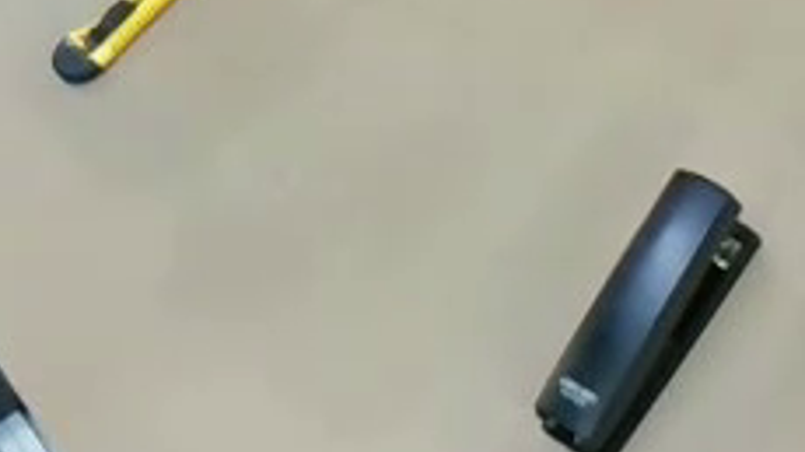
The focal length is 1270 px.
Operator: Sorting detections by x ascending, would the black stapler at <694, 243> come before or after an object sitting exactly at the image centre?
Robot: after
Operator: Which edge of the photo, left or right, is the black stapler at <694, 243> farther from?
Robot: left
